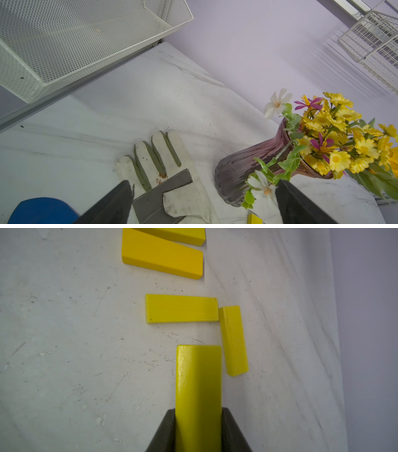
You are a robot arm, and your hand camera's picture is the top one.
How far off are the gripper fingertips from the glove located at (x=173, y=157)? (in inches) Close to 10.1 inches.
